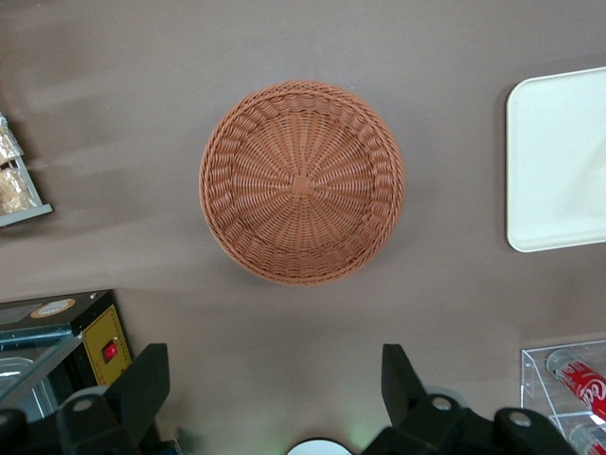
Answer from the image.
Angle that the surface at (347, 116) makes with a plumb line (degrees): 30
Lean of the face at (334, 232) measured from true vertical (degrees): 80
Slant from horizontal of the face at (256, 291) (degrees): 0
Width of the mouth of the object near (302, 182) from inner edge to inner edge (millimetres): 274
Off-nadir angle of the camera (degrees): 15
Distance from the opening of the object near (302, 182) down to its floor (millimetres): 51
